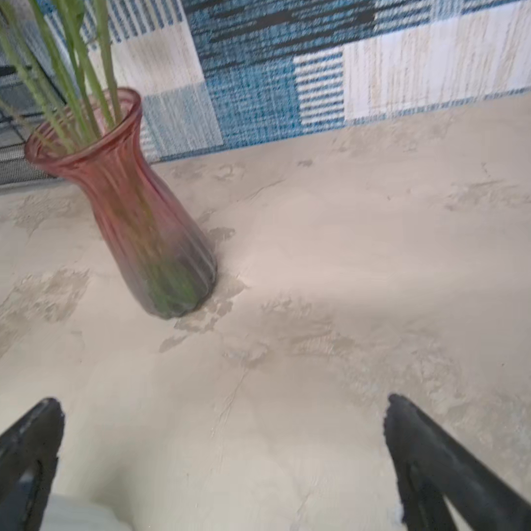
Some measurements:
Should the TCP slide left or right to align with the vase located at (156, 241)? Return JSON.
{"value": "left"}
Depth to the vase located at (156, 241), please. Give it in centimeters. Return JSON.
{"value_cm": 32.6}
